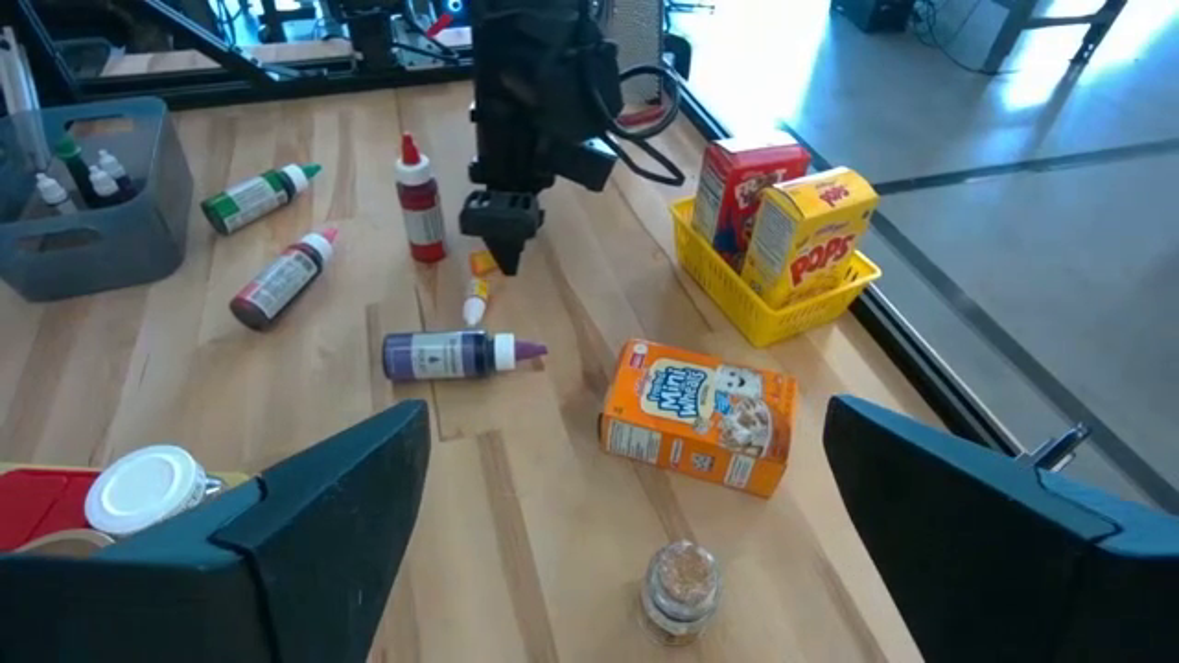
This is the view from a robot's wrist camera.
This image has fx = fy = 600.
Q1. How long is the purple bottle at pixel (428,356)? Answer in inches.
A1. 4.6 inches

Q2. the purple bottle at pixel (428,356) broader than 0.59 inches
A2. yes

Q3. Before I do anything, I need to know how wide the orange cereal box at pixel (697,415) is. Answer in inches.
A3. 3.3 inches

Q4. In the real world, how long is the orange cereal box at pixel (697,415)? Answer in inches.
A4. 4.7 inches

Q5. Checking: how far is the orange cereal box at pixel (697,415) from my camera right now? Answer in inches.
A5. 15.3 inches

